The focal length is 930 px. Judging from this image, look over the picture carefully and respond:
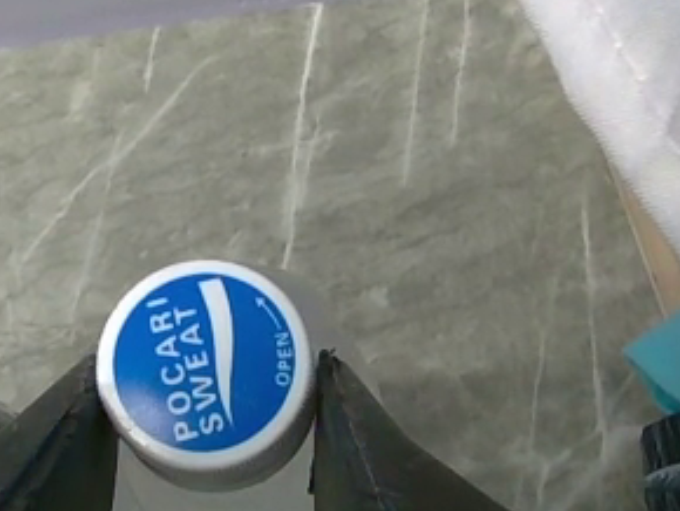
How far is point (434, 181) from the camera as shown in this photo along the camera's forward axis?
36.4 centimetres

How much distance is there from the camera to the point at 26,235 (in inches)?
13.69

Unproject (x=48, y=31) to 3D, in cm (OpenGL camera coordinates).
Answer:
(-12.2, 9.4, -37.7)

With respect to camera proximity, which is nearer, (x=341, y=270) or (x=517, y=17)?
(x=341, y=270)

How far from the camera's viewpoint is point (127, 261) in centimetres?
34.6

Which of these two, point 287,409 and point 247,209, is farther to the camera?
point 247,209

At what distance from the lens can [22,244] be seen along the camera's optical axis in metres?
0.346

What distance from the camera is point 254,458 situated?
121 millimetres

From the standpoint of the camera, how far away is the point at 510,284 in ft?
1.149

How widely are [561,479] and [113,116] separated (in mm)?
219

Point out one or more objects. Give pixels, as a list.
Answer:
- blue-capped clear plastic bottle [202, 369]

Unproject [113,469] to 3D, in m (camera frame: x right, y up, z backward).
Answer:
(-0.034, -0.032, -0.134)

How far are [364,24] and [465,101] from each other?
0.054m

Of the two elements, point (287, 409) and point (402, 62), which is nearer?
point (287, 409)

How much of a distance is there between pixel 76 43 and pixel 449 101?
15.6 cm

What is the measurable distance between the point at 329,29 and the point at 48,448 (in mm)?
309

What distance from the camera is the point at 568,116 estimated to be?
377 millimetres

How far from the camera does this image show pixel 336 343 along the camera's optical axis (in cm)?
33.8
